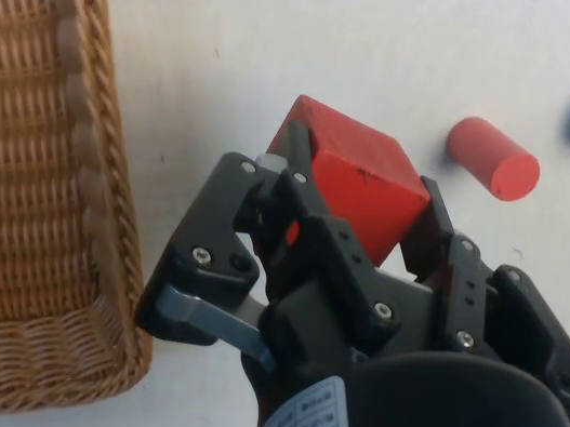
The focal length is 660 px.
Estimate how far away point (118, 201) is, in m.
0.323
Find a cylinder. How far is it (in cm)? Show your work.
Position in the image: (492, 159)
Edges: (476, 177), (509, 139)
Span in the image = √((509 − 476)² + (177 − 139)²) = 50 px
Physical span ≈ 2.7 cm
Distance = focal length × physical span / span in the image = 660 × 2.7 / 50 = 35.6 cm
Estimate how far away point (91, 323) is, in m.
0.409
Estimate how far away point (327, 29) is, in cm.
36.3
